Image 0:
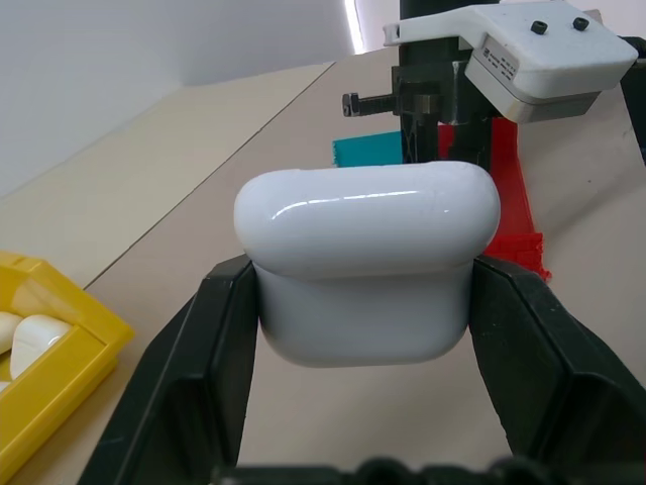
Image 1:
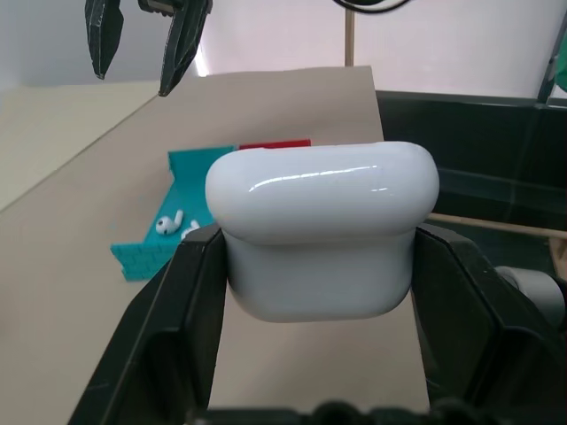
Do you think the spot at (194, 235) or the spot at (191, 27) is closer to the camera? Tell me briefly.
The spot at (194, 235).
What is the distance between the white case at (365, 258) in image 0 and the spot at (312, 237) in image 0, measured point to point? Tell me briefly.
1.1 cm
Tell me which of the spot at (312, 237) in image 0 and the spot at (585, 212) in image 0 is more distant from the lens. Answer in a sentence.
My answer is the spot at (585, 212) in image 0.
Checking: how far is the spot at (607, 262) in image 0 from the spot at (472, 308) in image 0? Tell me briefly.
17.0 cm
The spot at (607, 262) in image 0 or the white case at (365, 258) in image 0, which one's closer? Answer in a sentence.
That's the white case at (365, 258) in image 0.
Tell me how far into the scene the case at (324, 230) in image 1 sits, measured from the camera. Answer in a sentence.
That's 7.8 cm.
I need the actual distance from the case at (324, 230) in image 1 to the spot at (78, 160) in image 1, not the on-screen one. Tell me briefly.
About 44.1 cm.
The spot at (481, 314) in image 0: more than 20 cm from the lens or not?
no
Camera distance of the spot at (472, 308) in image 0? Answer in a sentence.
The depth is 9.0 cm.
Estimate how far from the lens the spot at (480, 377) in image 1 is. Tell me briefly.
Depth: 6.3 cm.
